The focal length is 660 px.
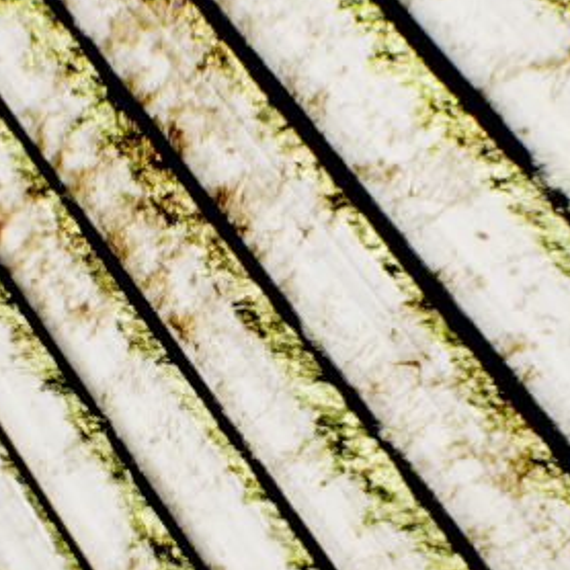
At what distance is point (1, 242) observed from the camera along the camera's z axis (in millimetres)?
1527

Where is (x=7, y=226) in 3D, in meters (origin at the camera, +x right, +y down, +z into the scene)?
(-0.68, -0.14, 1.52)

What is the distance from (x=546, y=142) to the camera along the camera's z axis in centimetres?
131

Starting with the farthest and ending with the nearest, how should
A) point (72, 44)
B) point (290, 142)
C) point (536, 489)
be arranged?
point (72, 44) → point (290, 142) → point (536, 489)

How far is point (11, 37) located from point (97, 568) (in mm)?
1281

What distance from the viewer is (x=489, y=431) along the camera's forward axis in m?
1.31

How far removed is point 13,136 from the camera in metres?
1.53

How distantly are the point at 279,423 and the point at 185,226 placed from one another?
0.47m

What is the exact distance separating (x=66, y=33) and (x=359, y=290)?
88 centimetres

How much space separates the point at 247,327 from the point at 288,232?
212 mm

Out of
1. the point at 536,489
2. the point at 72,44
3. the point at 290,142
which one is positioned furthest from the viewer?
the point at 72,44

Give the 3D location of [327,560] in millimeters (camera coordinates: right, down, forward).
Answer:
(83, 578, 1352)

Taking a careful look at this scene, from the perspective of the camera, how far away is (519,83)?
1.32m

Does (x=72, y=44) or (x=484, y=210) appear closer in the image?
(x=484, y=210)

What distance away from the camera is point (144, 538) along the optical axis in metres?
1.43

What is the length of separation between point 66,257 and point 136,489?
0.57 m

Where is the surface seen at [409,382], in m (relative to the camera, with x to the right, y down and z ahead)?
(0.23, 0.20, 1.34)

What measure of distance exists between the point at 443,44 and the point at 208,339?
72cm

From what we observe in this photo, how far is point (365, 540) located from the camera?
1339 millimetres

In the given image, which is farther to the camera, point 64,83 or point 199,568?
point 64,83

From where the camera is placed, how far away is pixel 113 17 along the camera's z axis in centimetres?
148

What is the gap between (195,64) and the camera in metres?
1.44

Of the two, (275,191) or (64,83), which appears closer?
(275,191)
